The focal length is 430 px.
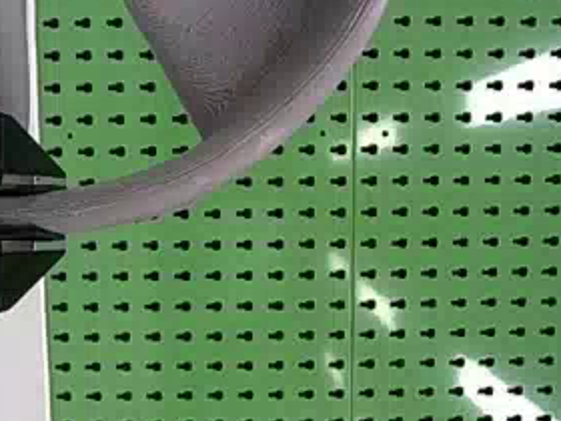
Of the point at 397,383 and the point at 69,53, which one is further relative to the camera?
the point at 397,383

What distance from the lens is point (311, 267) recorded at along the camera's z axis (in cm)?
70.1

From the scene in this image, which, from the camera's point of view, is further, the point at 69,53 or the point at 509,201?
the point at 509,201

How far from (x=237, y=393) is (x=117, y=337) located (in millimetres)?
216

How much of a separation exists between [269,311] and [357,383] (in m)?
0.189

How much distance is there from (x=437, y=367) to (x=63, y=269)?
2.059 feet

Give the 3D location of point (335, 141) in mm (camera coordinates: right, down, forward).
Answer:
(85, -109, 696)

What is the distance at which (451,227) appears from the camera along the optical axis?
720 mm

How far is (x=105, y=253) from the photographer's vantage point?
66.6cm

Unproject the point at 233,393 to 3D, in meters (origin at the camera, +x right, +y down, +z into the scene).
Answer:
(-0.078, 0.300, 0.699)

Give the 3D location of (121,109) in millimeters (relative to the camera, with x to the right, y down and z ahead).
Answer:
(-251, -159, 659)

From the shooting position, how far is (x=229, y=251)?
687mm

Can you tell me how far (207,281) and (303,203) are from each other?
0.198 meters

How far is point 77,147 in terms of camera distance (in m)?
0.654

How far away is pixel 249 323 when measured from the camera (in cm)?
69.6

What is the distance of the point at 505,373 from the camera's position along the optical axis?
0.742 m

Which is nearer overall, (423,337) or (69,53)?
(69,53)

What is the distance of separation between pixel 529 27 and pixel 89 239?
0.777 m

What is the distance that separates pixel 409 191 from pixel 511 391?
1.242 ft

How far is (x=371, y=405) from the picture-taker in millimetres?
723

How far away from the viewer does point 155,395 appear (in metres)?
0.692
